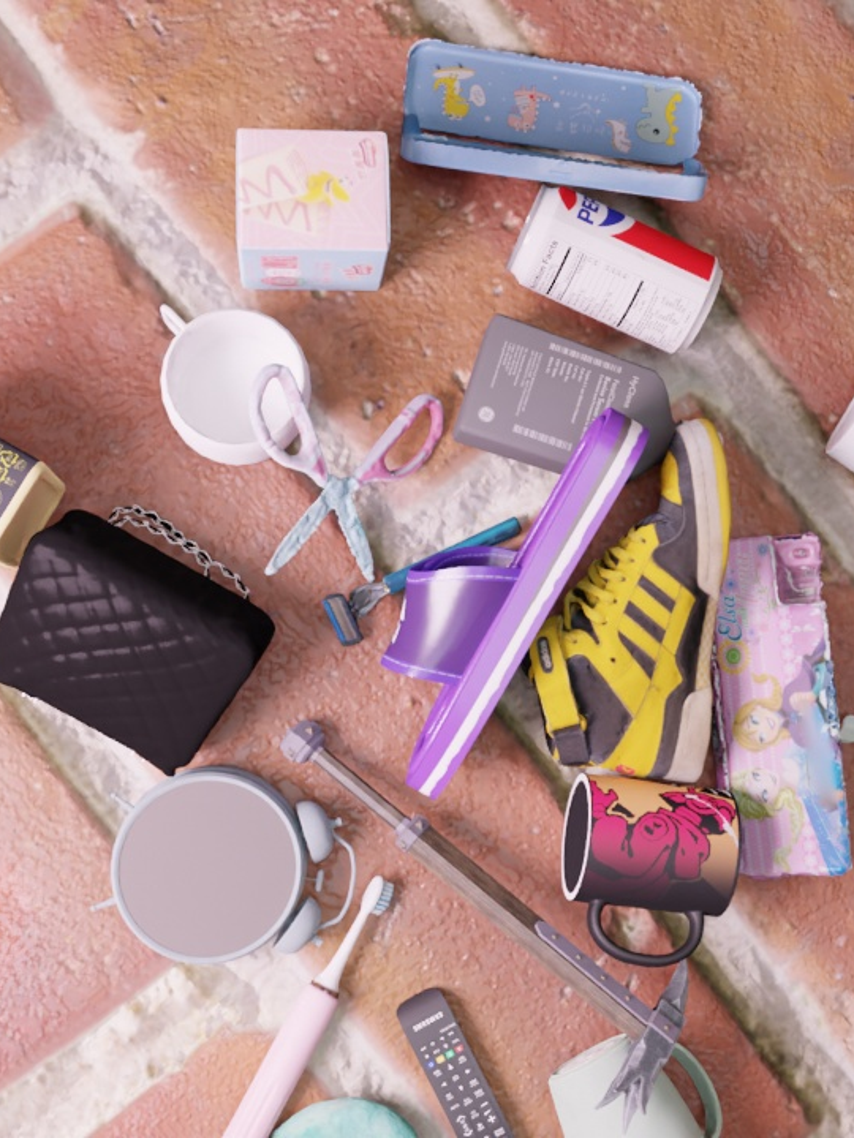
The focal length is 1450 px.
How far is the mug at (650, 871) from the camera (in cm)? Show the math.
Opposite edges: (650, 780), (650, 966)
Physical size across the view ≈ 12.0 cm
Size in pixels = 966 − 780 = 186 px
Depth = focal length × physical size / size in pixels = 1450 × 12.0 / 186 = 93.5 cm
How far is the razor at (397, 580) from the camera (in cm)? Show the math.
Opposite edges: (325, 615), (521, 530)
Physical size across the view ≈ 14.2 cm
Size in pixels = √((521 − 325)² + (615 − 530)²) = 214 px
Depth = focal length × physical size / size in pixels = 1450 × 14.2 / 214 = 96.2 cm
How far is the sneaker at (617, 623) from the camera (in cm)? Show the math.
Opposite edges: (688, 419), (651, 779)
Physical size across the view ≈ 23.3 cm
Size in pixels = √((688 − 651)² + (779 − 419)²) = 362 px
Depth = focal length × physical size / size in pixels = 1450 × 23.3 / 362 = 93.3 cm
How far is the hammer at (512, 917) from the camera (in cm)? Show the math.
Opposite edges: (318, 724), (674, 1134)
Physical size across the view ≈ 34.8 cm
Size in pixels = √((674 − 318)² + (1134 − 724)²) = 543 px
Depth = focal length × physical size / size in pixels = 1450 × 34.8 / 543 = 92.9 cm
